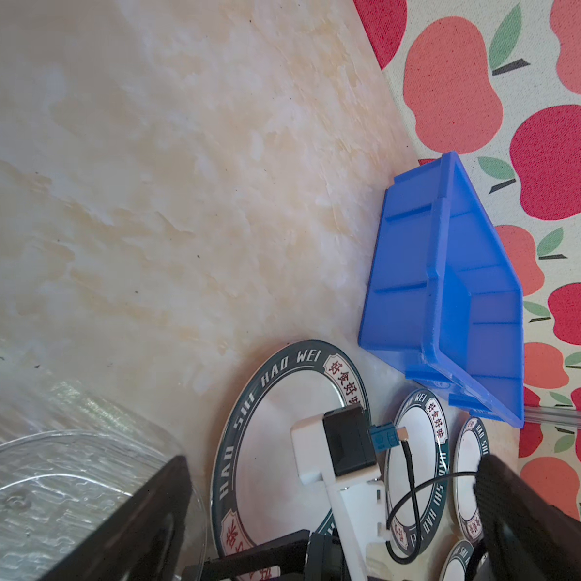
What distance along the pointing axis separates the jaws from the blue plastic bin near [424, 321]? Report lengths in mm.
198
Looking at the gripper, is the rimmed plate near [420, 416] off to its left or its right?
right
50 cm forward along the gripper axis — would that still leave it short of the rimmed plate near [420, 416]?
no
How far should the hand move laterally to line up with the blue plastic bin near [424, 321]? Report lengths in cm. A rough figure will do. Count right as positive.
9
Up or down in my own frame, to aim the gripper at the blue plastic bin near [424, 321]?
down
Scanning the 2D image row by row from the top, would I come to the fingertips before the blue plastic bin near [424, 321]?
no
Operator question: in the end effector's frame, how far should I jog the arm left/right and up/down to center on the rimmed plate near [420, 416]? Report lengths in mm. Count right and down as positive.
(125, 275)
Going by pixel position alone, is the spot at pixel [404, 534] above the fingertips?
no
